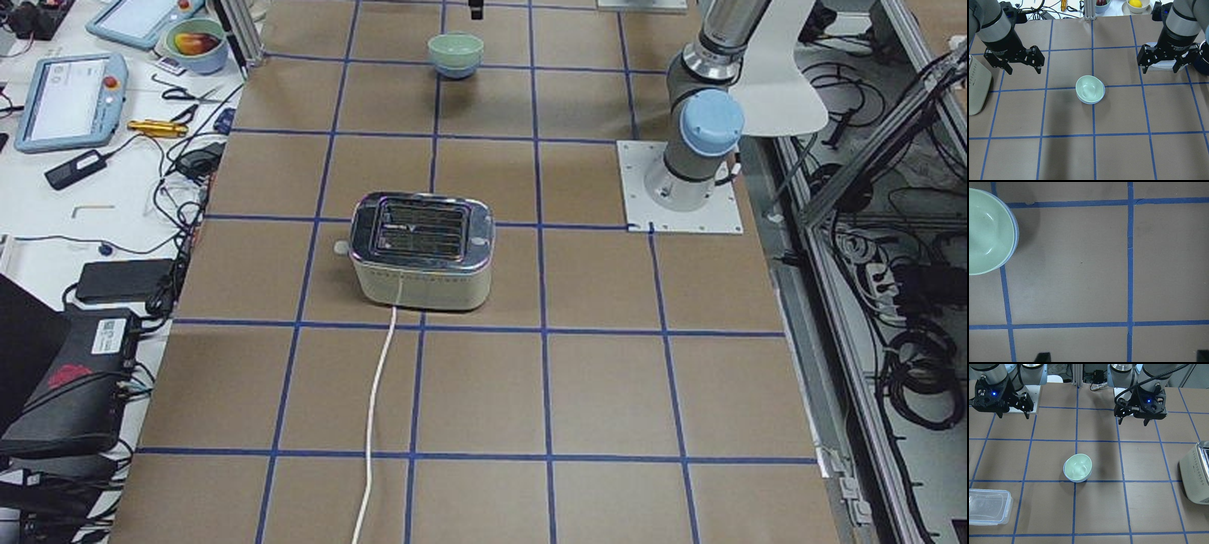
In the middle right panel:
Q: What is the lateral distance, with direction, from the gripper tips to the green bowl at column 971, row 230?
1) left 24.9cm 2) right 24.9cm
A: 1) left 24.9cm
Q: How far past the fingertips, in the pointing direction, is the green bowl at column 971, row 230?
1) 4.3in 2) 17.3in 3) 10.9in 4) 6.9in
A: 3) 10.9in
